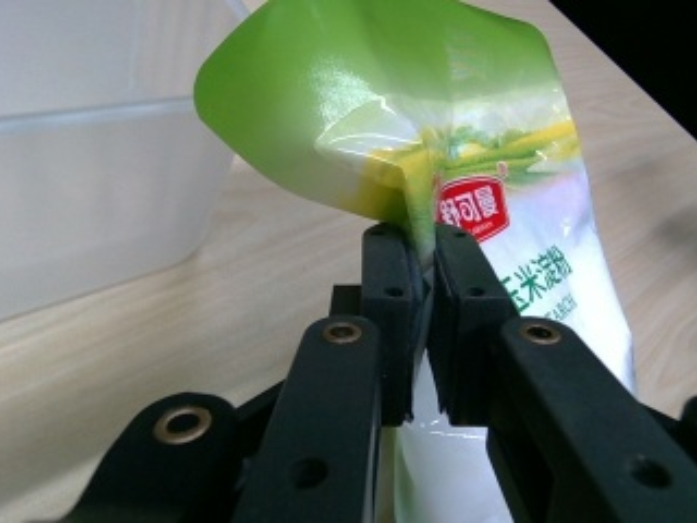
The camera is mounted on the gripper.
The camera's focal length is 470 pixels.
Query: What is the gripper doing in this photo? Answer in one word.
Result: Grasping
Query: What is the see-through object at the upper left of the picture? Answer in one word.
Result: Bin
Query: From where this photo was taken, how far away is point (428, 356)?
Result: 9.7 cm
Query: How far away from the viewer does the bag at (486, 186) sit?
Result: 13.8 cm
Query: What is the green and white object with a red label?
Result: It is a bag of food with Chinese writing on it.
